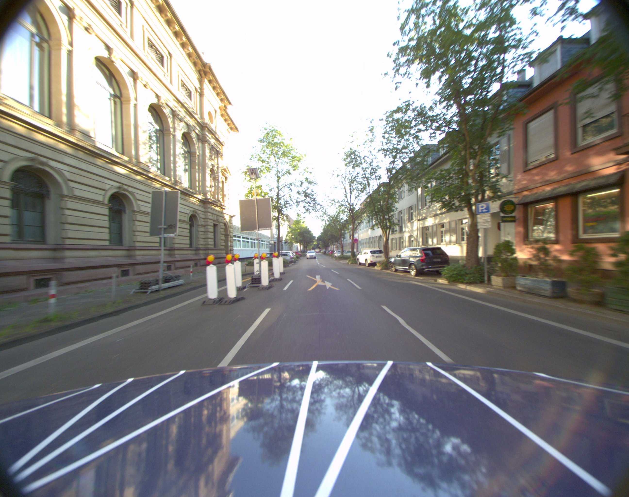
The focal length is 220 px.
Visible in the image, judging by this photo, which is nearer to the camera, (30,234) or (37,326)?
(37,326)

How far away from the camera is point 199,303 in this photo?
765 centimetres

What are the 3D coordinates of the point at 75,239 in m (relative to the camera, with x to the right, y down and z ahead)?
(-9.06, -0.44, 8.32)

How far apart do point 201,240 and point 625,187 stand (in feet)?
71.6

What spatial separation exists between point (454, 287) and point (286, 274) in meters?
10.2

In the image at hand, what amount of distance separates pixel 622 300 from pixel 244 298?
32.3 feet

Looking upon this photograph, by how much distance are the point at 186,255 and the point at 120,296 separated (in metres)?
7.34

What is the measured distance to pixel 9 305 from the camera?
20.9 feet

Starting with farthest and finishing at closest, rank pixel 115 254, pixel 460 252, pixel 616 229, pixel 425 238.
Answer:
pixel 425 238, pixel 460 252, pixel 115 254, pixel 616 229

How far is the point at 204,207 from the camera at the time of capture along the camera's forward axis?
1803 cm

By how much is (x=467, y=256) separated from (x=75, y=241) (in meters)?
15.8

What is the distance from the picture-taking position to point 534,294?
666 centimetres

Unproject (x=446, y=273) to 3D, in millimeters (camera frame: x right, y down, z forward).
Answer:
(6185, 1042, 10438)

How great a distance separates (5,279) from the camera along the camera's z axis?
21.0 feet

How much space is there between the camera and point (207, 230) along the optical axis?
18.1m

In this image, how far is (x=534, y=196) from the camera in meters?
10.2

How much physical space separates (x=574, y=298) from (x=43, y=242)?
16407mm

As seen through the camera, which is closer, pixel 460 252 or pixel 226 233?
pixel 460 252

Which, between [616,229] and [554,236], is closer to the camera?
[616,229]

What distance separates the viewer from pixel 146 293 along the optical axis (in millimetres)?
8203

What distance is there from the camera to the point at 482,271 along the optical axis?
30.2 ft

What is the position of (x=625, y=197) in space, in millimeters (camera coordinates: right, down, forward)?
(10179, -1754, 7248)

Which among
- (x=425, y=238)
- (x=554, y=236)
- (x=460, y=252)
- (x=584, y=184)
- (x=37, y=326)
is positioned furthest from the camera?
(x=425, y=238)
